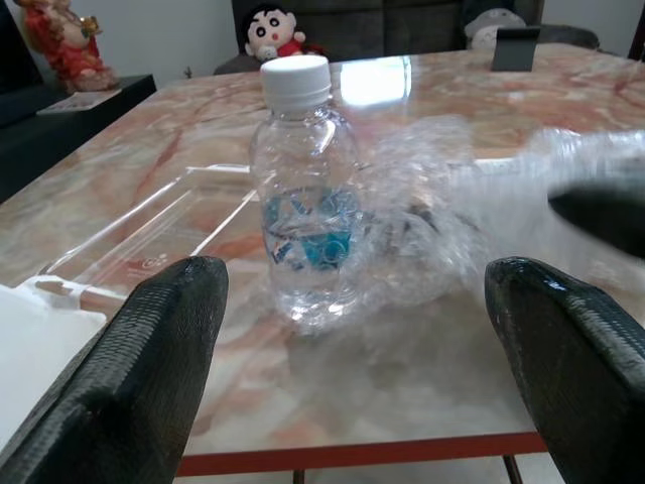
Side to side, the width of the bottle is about 4.7 centimetres.
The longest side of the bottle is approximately 14.0 centimetres.
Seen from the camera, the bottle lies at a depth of 18.1 centimetres.
